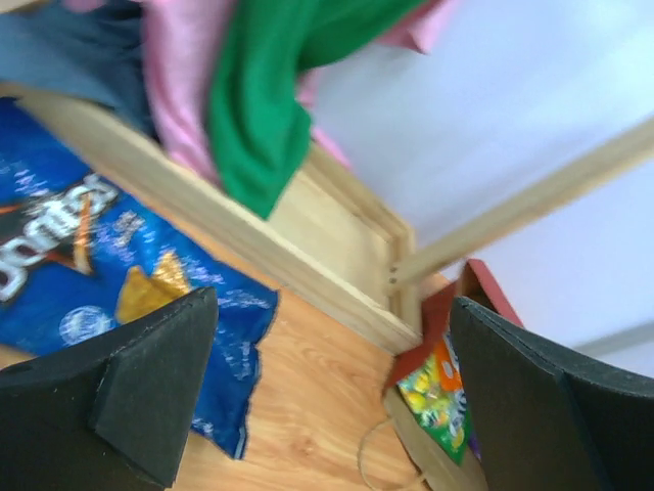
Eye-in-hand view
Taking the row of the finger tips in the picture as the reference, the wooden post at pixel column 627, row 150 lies above it.
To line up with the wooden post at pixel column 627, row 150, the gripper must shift right.
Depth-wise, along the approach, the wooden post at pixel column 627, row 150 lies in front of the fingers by 11.1 inches.
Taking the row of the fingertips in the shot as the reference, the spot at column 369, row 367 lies below it.
